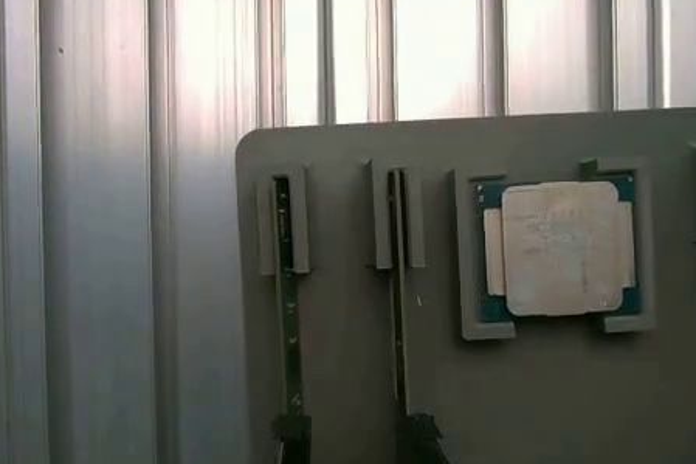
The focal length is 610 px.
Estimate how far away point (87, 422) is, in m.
0.223
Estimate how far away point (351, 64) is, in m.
0.221
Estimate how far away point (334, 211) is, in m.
0.211
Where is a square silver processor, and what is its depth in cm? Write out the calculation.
Pixel: (557, 239)
Edge pixels: (485, 252), (632, 245)
Size in the image = sqrt((632 - 485)^2 + (252 - 245)^2) = 147 px
Actual size ≈ 4.9 cm
Depth = focal length * actual size / size in the image = 610 * 4.9 / 147 = 20.3 cm
